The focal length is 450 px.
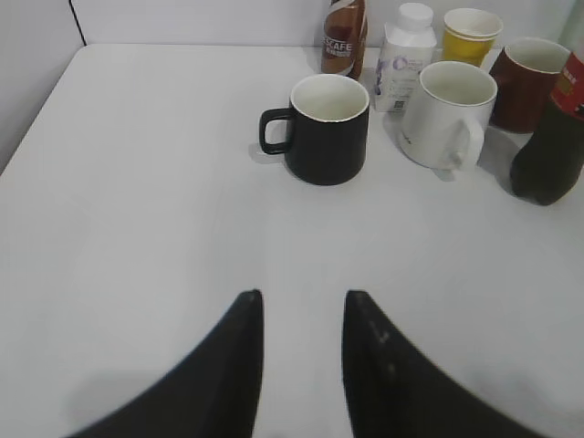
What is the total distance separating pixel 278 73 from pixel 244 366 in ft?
1.921

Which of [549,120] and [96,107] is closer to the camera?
[549,120]

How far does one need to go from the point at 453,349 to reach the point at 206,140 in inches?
13.50

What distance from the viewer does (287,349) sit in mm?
357

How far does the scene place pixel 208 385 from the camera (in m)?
0.074

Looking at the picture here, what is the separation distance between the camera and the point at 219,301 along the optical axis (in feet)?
1.262

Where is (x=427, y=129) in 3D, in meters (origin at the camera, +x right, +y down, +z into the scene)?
(0.144, -0.080, 0.480)

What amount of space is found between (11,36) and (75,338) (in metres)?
0.383

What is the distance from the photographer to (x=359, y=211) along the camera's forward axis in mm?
458

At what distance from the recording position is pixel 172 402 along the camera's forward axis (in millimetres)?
69

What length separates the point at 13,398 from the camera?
1.074ft

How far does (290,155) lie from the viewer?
482 mm

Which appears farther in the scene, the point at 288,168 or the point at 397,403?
the point at 288,168

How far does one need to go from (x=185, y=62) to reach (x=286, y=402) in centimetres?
49.1

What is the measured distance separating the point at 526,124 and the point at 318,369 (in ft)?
1.260

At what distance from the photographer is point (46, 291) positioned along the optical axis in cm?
38.7

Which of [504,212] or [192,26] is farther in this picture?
[192,26]

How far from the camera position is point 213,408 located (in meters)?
0.068

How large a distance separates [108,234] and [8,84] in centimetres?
25.3

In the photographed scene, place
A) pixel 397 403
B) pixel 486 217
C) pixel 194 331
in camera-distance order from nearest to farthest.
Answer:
pixel 397 403 → pixel 194 331 → pixel 486 217

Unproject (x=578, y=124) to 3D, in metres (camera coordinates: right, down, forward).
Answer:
(0.247, -0.069, 0.391)

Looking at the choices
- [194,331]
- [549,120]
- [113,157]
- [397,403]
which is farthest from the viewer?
[113,157]

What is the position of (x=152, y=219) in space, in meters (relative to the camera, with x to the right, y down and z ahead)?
(-0.137, 0.015, 0.444)
